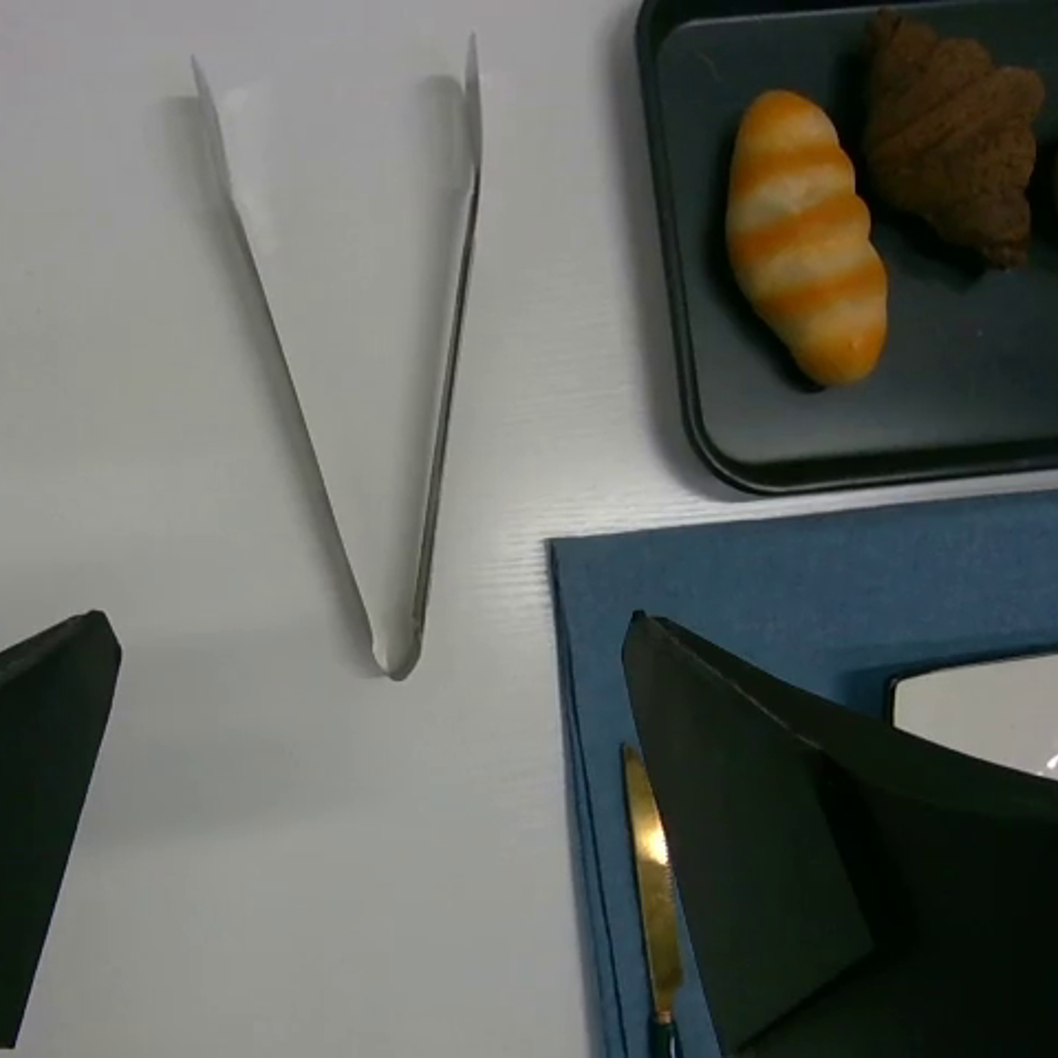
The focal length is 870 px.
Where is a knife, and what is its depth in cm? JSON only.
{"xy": [655, 909], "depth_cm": 36.5}
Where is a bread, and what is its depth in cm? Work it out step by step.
Position in the image: (807, 270)
Edge pixels: (760, 97), (840, 383)
Size in the image = √((840 − 760)² + (383 − 97)²) = 297 px
True size ≈ 12.8 cm
Distance = focal length × true size / size in the image = 870 × 12.8 / 297 = 37.5 cm
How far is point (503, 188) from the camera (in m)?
0.386
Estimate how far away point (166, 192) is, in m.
0.379
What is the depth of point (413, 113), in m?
0.386
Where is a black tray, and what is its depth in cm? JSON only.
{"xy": [984, 386], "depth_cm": 38.7}
